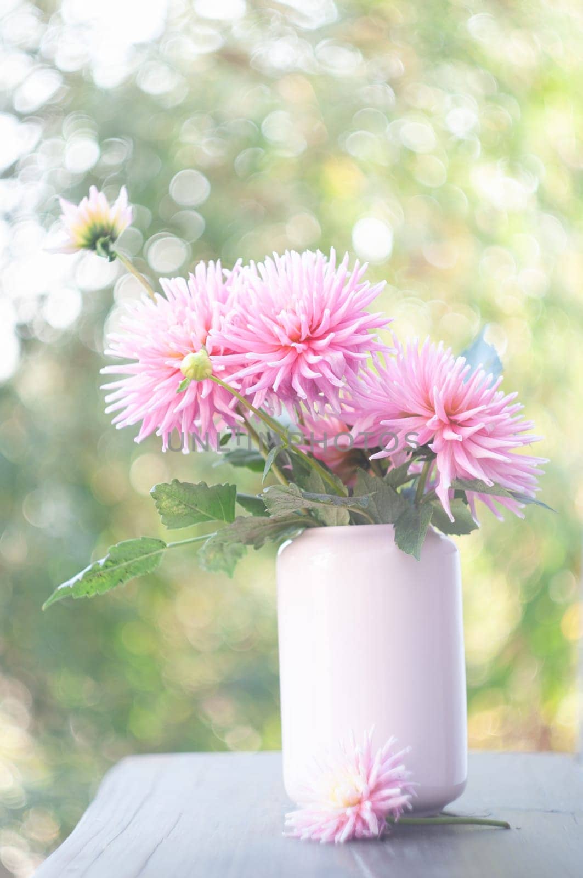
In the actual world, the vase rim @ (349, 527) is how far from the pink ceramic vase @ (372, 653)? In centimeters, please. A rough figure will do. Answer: 8cm.
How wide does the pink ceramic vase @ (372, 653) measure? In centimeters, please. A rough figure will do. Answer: 12cm.
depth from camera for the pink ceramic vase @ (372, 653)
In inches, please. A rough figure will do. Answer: 33in.
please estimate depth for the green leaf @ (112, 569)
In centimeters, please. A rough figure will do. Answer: 87cm.
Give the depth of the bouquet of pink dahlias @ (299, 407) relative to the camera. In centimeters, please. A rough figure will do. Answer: 84cm.
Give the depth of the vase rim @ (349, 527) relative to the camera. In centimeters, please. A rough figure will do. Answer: 85cm.
